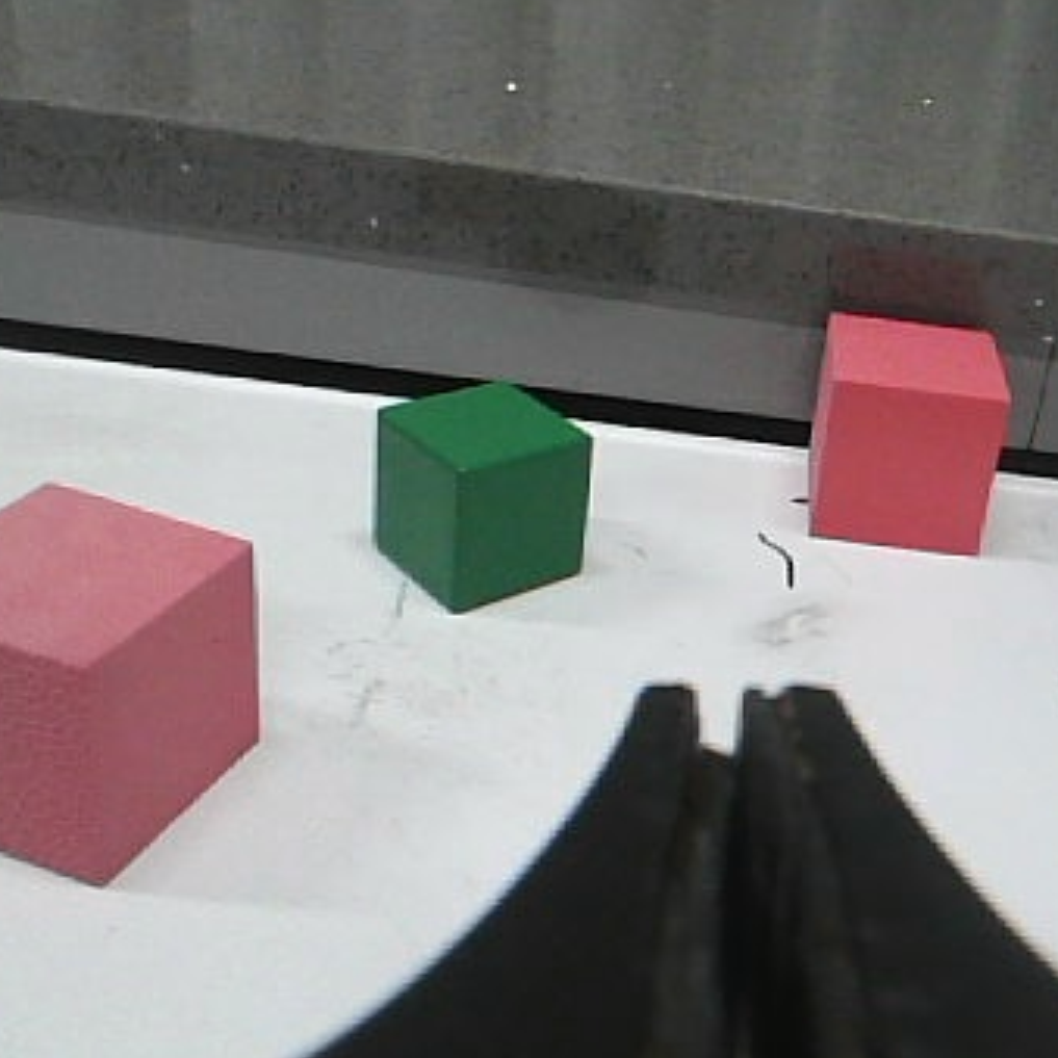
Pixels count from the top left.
**Question:** Tell me the width of the green cube at (482, 491) in the real world.
**Answer:** 6.4 cm

**Question:** At what distance from the camera does the pink cube at (67, 675) appear?
**Answer:** 31.7 cm

**Question:** From the camera, how far is the green cube at (482, 491)?
**Answer:** 44.3 cm

